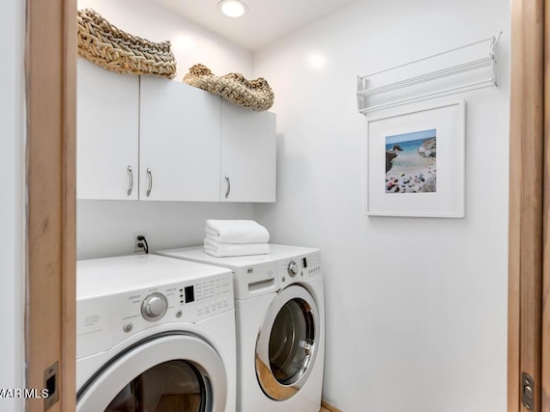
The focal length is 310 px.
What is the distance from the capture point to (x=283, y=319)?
5.67 ft

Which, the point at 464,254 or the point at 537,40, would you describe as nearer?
the point at 537,40

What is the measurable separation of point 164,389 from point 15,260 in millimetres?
959

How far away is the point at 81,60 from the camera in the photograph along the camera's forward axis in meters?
1.34

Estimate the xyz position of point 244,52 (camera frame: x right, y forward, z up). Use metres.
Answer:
(-0.24, 2.41, 1.20)

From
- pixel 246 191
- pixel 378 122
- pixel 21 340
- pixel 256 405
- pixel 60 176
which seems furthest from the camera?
pixel 246 191

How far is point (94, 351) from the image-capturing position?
3.02 ft

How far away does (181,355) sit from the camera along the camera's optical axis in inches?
43.4

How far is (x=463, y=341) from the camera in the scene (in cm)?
145

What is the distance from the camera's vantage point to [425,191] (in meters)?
1.55

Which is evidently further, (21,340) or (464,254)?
(464,254)

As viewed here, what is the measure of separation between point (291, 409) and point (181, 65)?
215 cm

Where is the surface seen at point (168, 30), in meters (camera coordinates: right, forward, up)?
(-0.66, 1.94, 1.10)

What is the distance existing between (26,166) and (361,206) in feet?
5.33

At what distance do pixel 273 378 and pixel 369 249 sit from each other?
0.87 m

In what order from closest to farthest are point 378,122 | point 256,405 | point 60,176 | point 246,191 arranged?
1. point 60,176
2. point 256,405
3. point 378,122
4. point 246,191

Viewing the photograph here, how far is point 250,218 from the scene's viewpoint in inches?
97.4

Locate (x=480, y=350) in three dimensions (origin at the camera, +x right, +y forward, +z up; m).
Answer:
(0.95, 1.39, -0.67)

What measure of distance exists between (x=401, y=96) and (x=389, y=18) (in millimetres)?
467

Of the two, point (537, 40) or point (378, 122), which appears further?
point (378, 122)

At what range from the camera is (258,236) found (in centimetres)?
177

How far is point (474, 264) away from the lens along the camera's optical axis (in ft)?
4.64

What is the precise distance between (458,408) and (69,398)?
1.66 m
